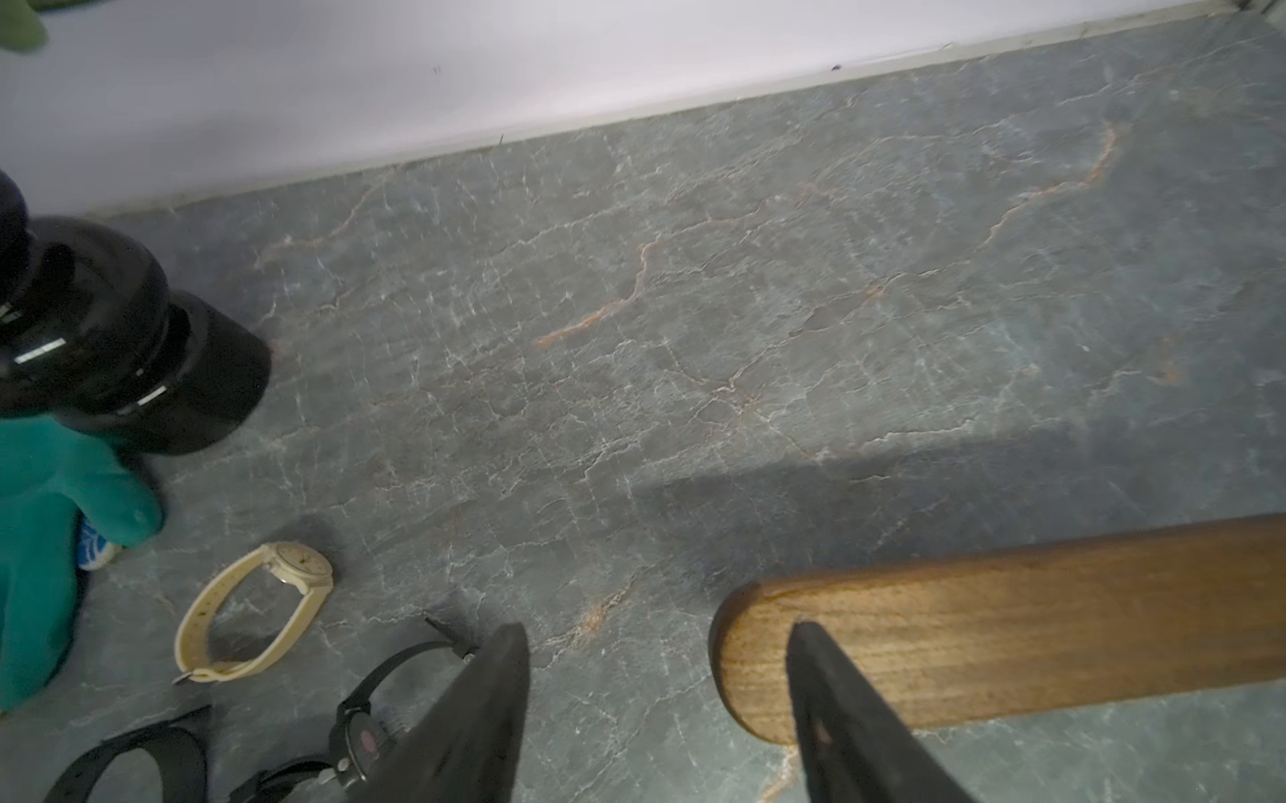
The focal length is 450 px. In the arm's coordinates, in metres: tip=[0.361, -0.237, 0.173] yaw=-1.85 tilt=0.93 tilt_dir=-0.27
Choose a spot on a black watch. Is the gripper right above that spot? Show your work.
Black watch: at (361, 731)
Spot straight below the gripper: (654, 642)
Offset right in the picture: about -0.135 m
Offset up in the picture: about -0.034 m
Picture right, in the arm's axes = (cos(yaw), sin(yaw)) = (cos(-1.85), sin(-1.85)) = (-0.276, -0.961)
Picture up, in the arm's axes = (-sin(yaw), cos(yaw)) = (0.961, -0.276)
Move = offset right * picture right + offset up * picture up = -0.135 * (-0.276, -0.961) + (-0.034) * (0.961, -0.276) = (0.005, 0.139) m
New position = tip + move = (0.361, -0.237) + (0.005, 0.139) = (0.366, -0.098) m
Distance to move = sqrt(0.005^2 + 0.139^2) = 0.139 m
Lined up (within 0.02 m)? 0.139 >= 0.02, so no
